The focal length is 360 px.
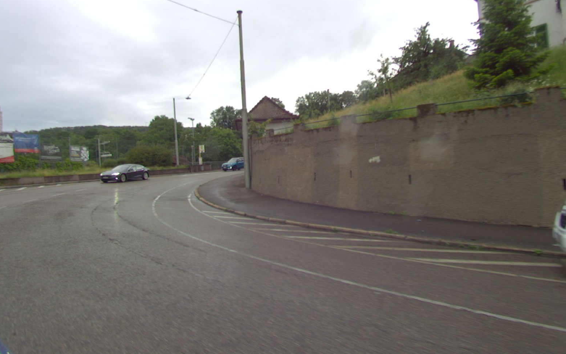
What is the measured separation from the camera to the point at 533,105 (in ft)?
30.5

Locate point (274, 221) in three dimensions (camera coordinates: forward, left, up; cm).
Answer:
(1218, 30, -143)

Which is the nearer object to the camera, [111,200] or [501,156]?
[501,156]

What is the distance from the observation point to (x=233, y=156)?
3029 inches

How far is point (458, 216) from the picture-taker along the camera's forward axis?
10.3 meters

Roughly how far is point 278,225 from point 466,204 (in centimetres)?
537

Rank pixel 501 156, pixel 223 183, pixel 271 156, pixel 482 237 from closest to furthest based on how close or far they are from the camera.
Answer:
pixel 482 237 < pixel 501 156 < pixel 271 156 < pixel 223 183

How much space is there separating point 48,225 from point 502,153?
1356cm

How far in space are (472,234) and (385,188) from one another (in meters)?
3.37

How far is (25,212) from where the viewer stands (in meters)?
14.9

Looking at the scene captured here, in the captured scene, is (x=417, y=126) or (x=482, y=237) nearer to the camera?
(x=482, y=237)

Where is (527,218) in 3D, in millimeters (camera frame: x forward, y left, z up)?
(9292, -6158, -1018)

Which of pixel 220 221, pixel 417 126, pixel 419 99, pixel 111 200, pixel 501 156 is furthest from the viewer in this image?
pixel 111 200

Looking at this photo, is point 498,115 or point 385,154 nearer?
point 498,115

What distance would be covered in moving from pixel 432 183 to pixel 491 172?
1606mm

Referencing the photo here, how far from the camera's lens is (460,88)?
1518 centimetres

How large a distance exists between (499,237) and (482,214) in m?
1.38

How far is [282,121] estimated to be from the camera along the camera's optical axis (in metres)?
24.2

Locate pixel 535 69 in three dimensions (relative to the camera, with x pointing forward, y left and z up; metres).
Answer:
(13.42, -9.35, 3.88)

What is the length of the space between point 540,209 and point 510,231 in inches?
36.9

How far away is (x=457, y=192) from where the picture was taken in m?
10.4

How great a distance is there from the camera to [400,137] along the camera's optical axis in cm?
1163

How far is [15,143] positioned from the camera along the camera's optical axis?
3816 cm
